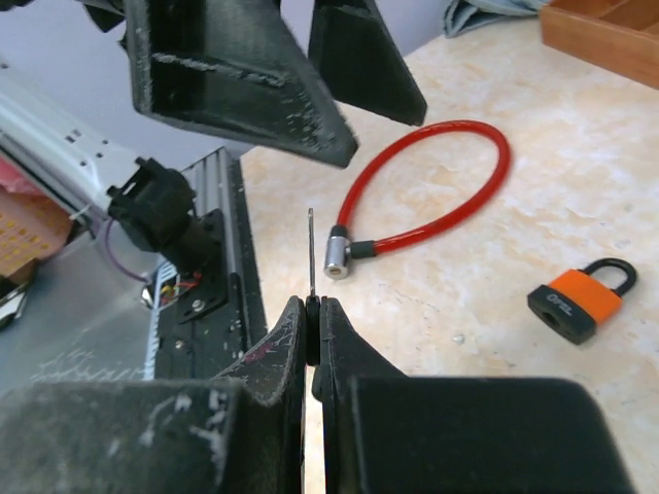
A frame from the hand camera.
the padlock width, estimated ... 4 centimeters
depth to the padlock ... 28 centimeters
